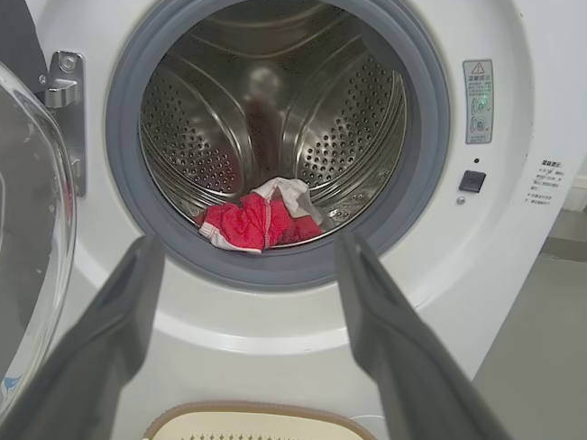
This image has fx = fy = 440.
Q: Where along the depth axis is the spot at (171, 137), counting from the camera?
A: The picture puts the spot at (171, 137) at a depth of 79.3 cm.
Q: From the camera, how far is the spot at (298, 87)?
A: From where the picture was taken, the spot at (298, 87) is about 77.1 cm away.
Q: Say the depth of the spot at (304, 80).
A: Looking through the camera, the spot at (304, 80) is about 76.7 cm away.
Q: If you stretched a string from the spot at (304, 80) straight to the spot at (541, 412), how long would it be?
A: The straight-line distance between the spot at (304, 80) and the spot at (541, 412) is 77.2 cm.
